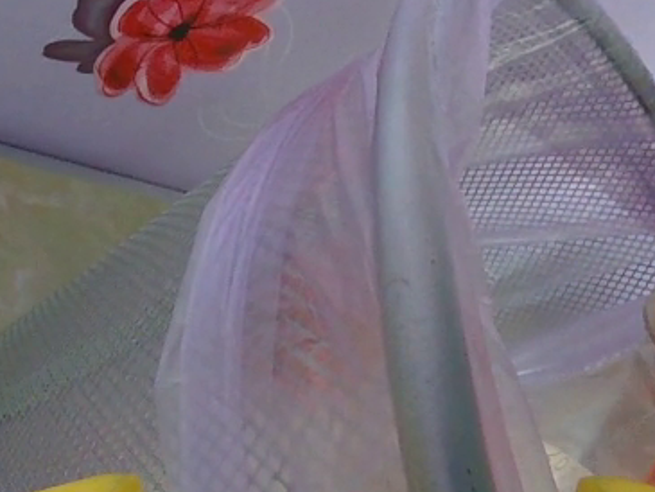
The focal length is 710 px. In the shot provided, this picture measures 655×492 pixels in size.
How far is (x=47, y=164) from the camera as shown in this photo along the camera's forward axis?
0.39 metres

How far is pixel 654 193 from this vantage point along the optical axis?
26.9cm

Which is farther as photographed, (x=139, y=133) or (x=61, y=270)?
(x=139, y=133)

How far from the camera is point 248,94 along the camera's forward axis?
1.290 ft

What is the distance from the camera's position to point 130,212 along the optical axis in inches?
16.43

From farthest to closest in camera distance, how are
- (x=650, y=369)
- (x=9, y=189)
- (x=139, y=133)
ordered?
(x=139, y=133) → (x=9, y=189) → (x=650, y=369)

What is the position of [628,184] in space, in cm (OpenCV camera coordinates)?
(11.7, -2.4, 26.9)

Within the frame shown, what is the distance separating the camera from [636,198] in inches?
10.69

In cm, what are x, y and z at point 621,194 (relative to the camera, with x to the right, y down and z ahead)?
(11.5, -2.0, 27.1)

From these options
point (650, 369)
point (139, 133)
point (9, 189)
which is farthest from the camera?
point (139, 133)

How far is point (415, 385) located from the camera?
82mm

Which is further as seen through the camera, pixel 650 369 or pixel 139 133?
pixel 139 133

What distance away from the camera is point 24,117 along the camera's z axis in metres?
0.37

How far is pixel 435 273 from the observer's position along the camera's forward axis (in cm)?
8.8

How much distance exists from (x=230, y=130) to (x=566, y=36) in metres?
0.24

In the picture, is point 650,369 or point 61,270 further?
point 61,270

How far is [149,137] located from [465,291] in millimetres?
352

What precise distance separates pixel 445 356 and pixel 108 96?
328 mm

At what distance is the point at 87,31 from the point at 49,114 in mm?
67

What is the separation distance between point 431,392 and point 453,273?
0.02 metres

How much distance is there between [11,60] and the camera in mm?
333

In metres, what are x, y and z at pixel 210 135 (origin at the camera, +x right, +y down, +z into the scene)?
(-0.069, -0.066, 0.423)
